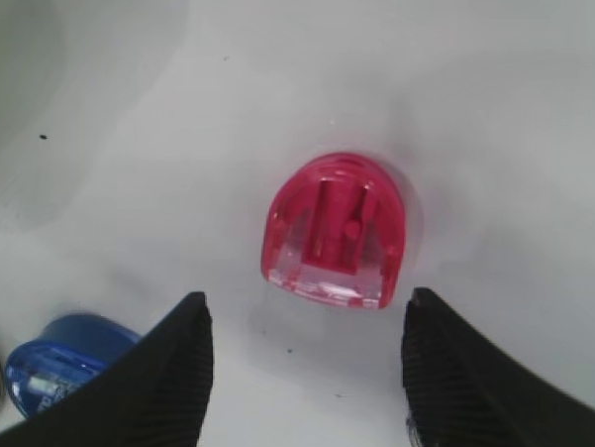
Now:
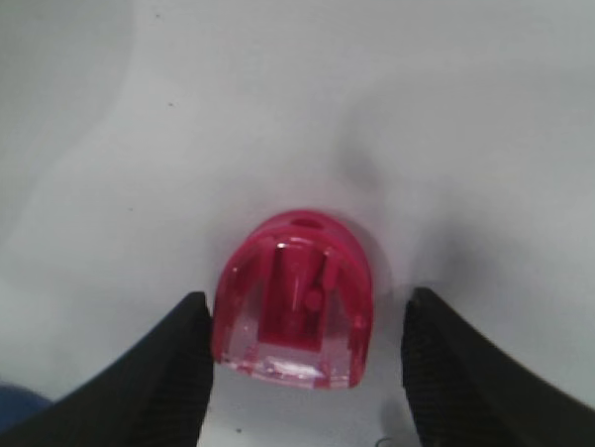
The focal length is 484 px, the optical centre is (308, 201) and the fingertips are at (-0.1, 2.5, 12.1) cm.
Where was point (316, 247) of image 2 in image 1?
[357, 181]
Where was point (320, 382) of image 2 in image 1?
[354, 300]
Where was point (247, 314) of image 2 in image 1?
[293, 239]
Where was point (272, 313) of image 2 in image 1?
[315, 239]
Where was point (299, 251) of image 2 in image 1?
[342, 184]
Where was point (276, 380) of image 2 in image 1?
[316, 297]
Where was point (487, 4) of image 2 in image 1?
out of view
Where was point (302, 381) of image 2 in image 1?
[338, 299]
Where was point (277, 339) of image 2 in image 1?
[318, 262]
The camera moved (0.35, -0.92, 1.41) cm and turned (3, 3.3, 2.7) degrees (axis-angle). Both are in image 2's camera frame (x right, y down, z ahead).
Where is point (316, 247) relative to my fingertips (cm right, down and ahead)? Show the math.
Same point in image 1: (357, 181)
Lens distortion: small
Corrected for the turn = (357, 181) rotated by (-3, -3.3, -2.7) degrees = (329, 205)
Shift in y = 205 - 247 = -42 px
Pixels from centre = 205 - 201 = 4 px
Depth = (focal length * move down - pixels from centre * move ahead) / shift = (484 * (-0.92) - 4 * 1.41) / (-42) = (-445.28 - 5.64) / (-42) = -450.92 / (-42) = 10.7 cm
Right of the camera = (x - centre x) * depth / focal length = (316 - 308) * 10.7 / 484 = 0.2 cm
Down from the camera = (y - centre y) * depth / focal length = (247 - 201) * 10.7 / 484 = 1.0 cm
Offset = (right, down, depth) - fingertips = (0.2, 1.0, 10.7) - (-0.1, 2.5, 12.1) = (0.3, -1.5, -1.4) cm
If I closed now, would that point be between the fingertips? no
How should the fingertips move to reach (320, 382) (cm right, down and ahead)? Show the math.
Same point in image 1: (354, 300)
Lens distortion: small
Corrected for the turn = (354, 300) rotated by (-3, -3.3, -2.7) degrees = (332, 325)
Shift in y = 325 - 382 = -57 px
Pixels from centre = 325 - 201 = 124 px
Depth = (focal length * move down - pixels from centre * move ahead) / shift = (484 * (-0.92) - 124 * 1.41) / (-57) = (-445.28 - 174.84) / (-57) = -620.12 / (-57) = 10.9 cm
Right of the camera = (x - centre x) * depth / focal length = (320 - 308) * 10.9 / 484 = 0.3 cm
Down from the camera = (y - centre y) * depth / focal length = (382 - 201) * 10.9 / 484 = 4.1 cm
Offset = (right, down, depth) - fingertips = (0.3, 4.1, 10.9) - (-0.1, 2.5, 12.1) = (0.4, 1.6, -1.2) cm
If I closed now, would that point be between the fingertips? yes
